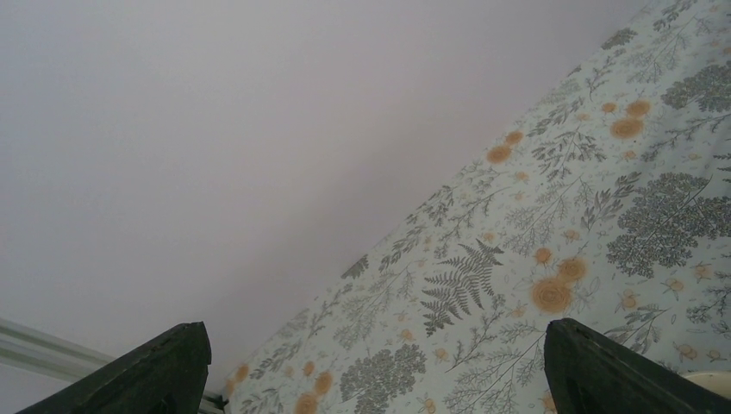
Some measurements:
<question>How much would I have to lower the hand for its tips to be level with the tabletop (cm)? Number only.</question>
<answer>37.5</answer>
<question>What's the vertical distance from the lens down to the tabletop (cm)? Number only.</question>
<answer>45.7</answer>
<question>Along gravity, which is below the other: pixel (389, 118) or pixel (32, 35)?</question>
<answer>pixel (389, 118)</answer>
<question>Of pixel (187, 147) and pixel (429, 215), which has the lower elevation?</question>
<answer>pixel (429, 215)</answer>
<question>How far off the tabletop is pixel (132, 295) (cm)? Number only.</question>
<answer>22.8</answer>
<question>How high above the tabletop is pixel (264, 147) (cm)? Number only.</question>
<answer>26.3</answer>
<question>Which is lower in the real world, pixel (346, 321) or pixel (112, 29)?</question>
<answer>pixel (346, 321)</answer>
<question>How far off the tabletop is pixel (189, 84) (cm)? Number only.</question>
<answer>37.4</answer>
